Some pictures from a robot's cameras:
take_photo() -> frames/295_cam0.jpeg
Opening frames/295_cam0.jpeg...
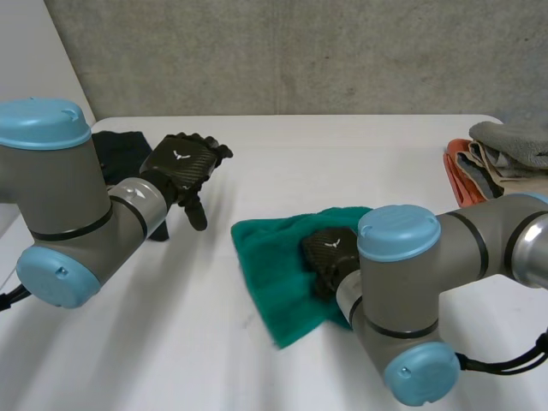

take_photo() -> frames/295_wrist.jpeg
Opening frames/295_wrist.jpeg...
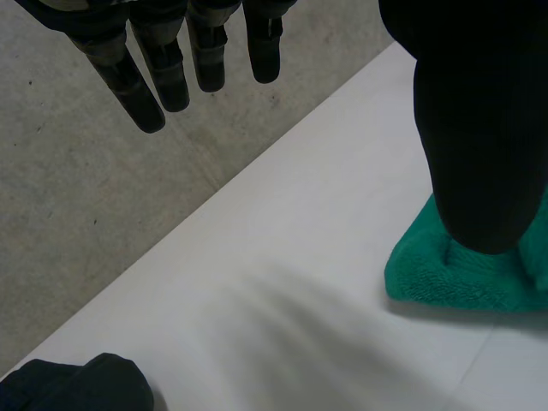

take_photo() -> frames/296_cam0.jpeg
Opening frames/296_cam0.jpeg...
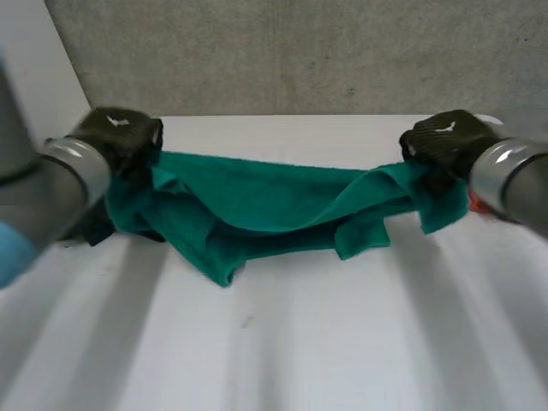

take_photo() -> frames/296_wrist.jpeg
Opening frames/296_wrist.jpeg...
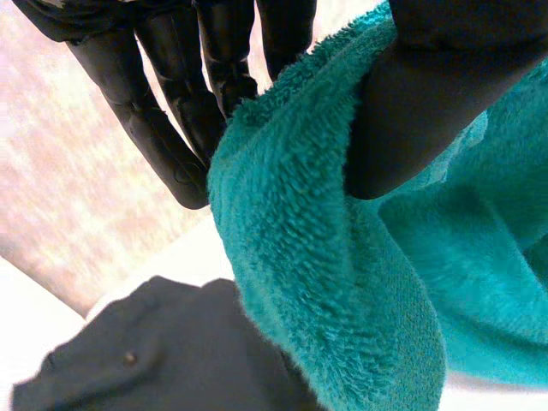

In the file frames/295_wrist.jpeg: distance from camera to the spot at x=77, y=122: 53.2 centimetres
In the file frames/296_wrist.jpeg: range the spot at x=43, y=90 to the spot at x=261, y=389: 55.1 centimetres
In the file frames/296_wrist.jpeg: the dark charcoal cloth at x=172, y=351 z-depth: 32.4 centimetres
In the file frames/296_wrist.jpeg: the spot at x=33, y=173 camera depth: 56.0 centimetres
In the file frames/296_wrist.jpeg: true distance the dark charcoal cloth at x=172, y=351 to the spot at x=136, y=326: 8.3 centimetres
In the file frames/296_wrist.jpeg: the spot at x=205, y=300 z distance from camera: 36.8 centimetres
